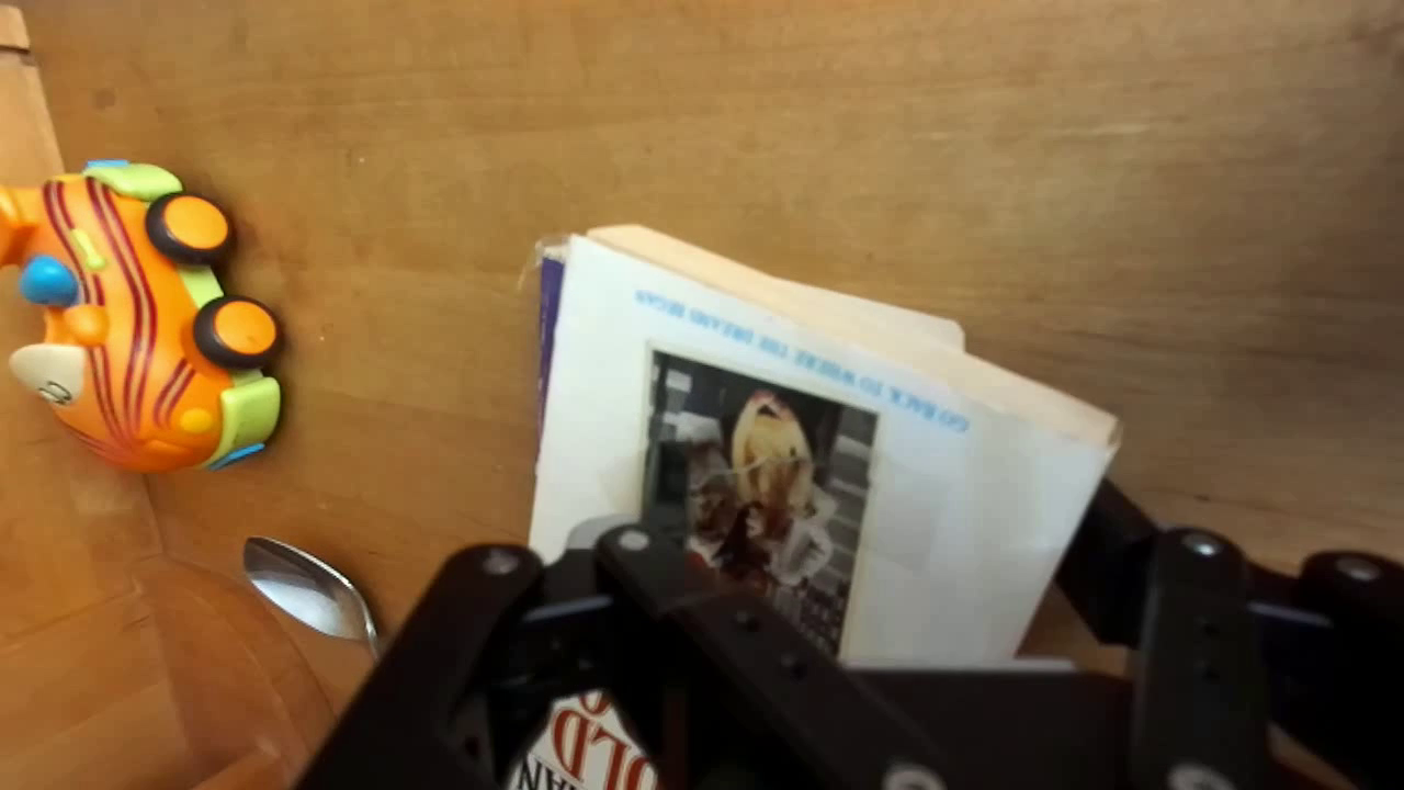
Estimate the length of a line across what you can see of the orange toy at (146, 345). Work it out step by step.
Physical size ≈ 11.9 cm
Edges: (128, 162), (159, 471)
Size in pixels = √((159 − 128)² + (471 − 162)²) = 311 px
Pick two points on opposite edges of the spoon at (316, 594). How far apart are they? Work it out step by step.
Physical size ≈ 6.7 cm
Edges: (243, 551), (376, 629)
Size in pixels = √((376 − 243)² + (629 − 551)²) = 154 px
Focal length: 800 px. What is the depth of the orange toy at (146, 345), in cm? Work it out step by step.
Distance = focal length × physical size / size in pixels = 800 × 11.9 / 311 = 30.6 cm
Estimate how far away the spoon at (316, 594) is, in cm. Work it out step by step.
Distance = focal length × physical size / size in pixels = 800 × 6.7 / 154 = 34.8 cm
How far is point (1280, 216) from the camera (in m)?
0.14
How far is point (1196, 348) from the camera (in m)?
0.15
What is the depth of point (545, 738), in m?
0.21
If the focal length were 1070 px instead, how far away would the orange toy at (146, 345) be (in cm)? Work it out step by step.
Distance = focal length × physical size / size in pixels = 1070 × 11.9 / 311 = 40.9 cm
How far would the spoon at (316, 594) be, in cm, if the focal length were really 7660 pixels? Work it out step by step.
Distance = focal length × physical size / size in pixels = 7660 × 6.7 / 154 = 333.3 cm
